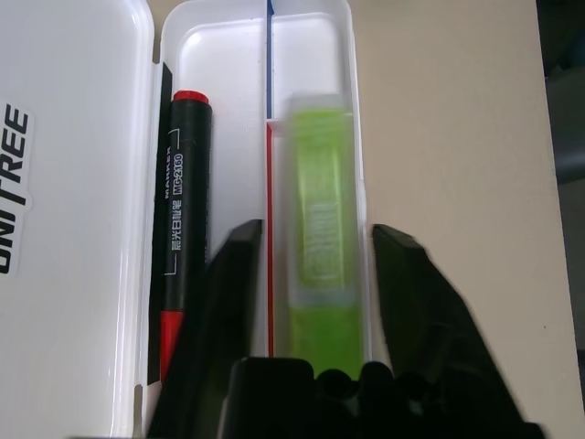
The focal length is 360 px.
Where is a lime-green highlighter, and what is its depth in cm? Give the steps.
Position in the image: (324, 290)
Opposite edges: (288, 239), (356, 237)
Apparent span = sqrt((356 - 288)^2 + (239 - 237)^2) = 68 px
True span: about 2.6 cm
Distance from the camera = focal length * true span / apparent span = 360 * 2.6 / 68 = 13.8 cm
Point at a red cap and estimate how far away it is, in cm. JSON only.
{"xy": [181, 95], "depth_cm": 15.3}
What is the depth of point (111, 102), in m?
0.146
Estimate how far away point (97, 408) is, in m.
0.128
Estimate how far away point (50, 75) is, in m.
0.126
